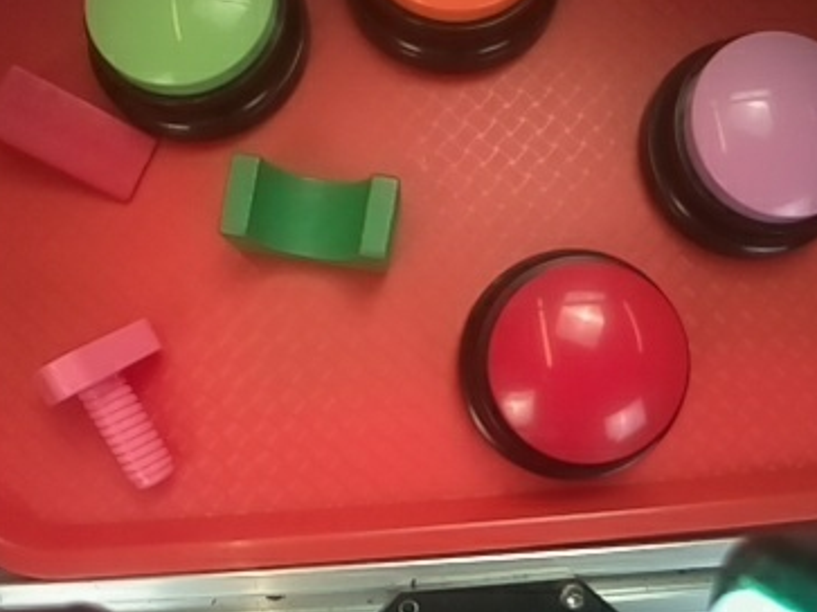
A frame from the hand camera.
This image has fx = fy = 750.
Q1. How broad is the green arch block at (311, 210)? (Unit: millimetres) Roughly is fine.
A1. About 30 millimeters across.

Q2. depth from camera for the green button at (187, 10)
(Unit: millimetres) Roughly is fine.
A2. I'd say 250 millimeters.

Q3. Taking depth into account, what's the distance between the red wedge at (66, 133) and the red button at (581, 356)? (Unit: millimetres) Roughly is fine.
A3. Roughly 208 millimeters in a straight line.

